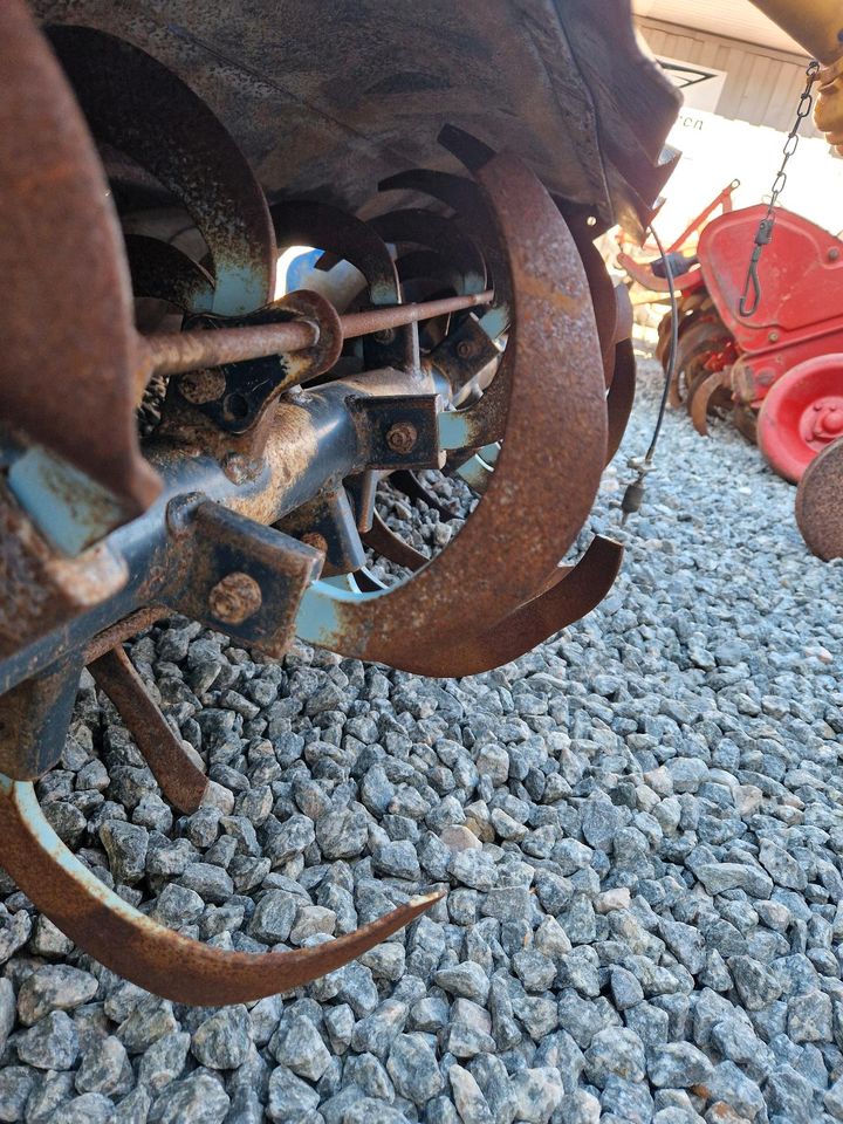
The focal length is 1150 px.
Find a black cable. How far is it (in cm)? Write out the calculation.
Position in the image: (646, 463)
Endpoints: (625, 521), (651, 224)
Span in the image = √((651 − 625)² + (521 − 224)²) = 298 px
Actual span ≈ 35.1 cm
Distance = focal length × actual span / span in the image = 1150 × 35.1 / 298 = 135.5 cm
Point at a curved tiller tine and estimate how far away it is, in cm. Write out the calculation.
Position in the image: (521, 459)
Endpoints: (412, 670), (567, 227)
Span in the image = √((567 − 412)² + (670 − 227)²) = 469 px
Actual span ≈ 28.6 cm
Distance = focal length × actual span / span in the image = 1150 × 28.6 / 469 = 70.1 cm
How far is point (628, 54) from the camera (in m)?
0.668
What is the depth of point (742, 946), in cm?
87.8
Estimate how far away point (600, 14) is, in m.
0.658
